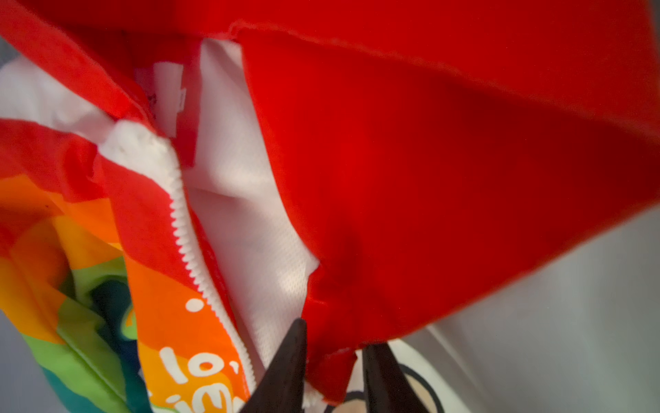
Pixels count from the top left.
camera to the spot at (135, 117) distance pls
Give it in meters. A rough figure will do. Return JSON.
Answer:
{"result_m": 0.09}
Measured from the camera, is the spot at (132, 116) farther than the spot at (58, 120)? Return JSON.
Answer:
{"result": false}
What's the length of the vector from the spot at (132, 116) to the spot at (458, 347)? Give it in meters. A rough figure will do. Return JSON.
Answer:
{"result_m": 0.16}
